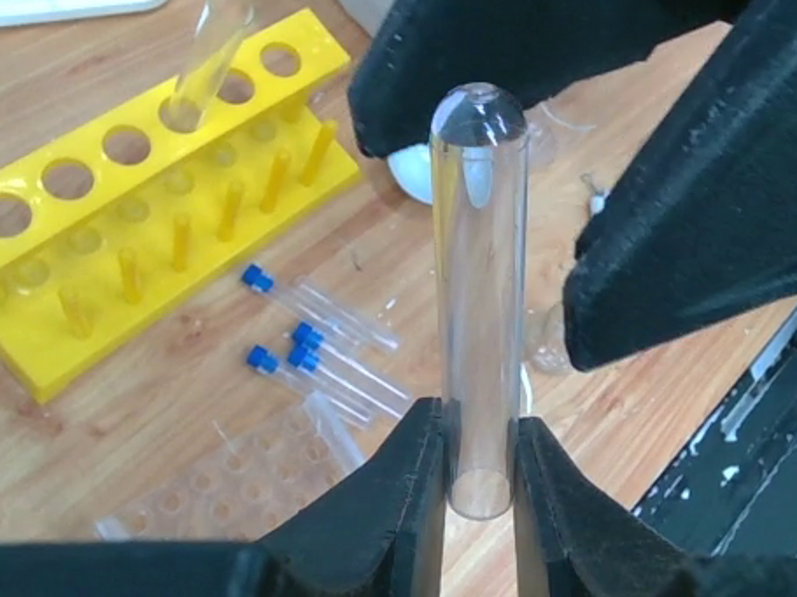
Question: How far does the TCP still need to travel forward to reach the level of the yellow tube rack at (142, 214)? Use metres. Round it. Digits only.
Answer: 0.22

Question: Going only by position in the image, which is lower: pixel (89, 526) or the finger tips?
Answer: pixel (89, 526)

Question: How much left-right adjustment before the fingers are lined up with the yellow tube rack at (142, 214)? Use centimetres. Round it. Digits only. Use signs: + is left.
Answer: 18

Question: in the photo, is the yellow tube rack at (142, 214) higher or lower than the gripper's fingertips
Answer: higher

